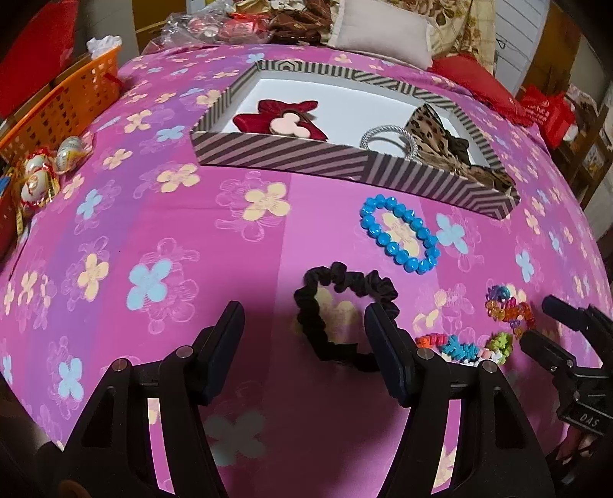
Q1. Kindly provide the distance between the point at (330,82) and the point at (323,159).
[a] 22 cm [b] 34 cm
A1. a

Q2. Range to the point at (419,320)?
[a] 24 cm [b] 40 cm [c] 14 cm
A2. c

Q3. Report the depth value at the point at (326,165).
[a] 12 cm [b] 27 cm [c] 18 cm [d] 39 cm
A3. c

